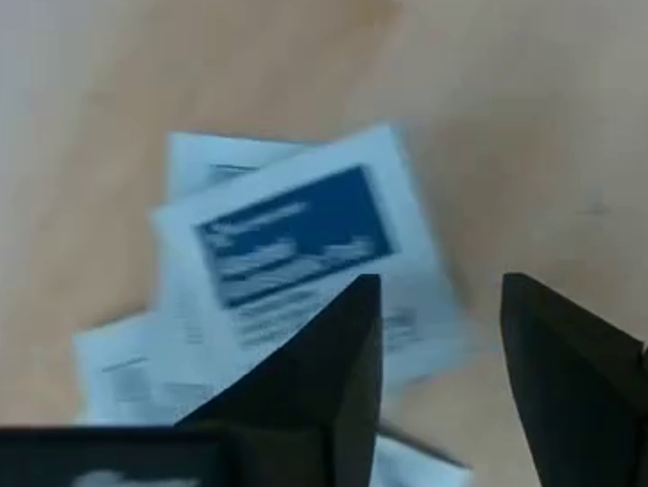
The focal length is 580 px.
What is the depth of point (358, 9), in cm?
11.5
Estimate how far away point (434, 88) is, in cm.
11.4
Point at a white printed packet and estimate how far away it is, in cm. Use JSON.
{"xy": [314, 221], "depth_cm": 11.7}
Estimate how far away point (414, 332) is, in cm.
11.7
